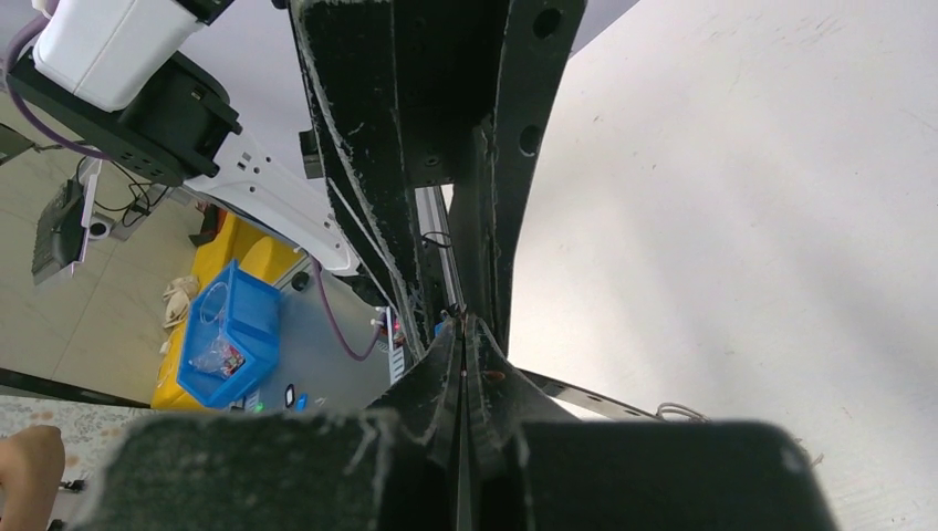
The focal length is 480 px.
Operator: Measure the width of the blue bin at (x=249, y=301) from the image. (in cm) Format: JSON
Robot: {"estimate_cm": 24}
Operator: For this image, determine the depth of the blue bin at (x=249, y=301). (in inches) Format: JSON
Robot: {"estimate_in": 36}
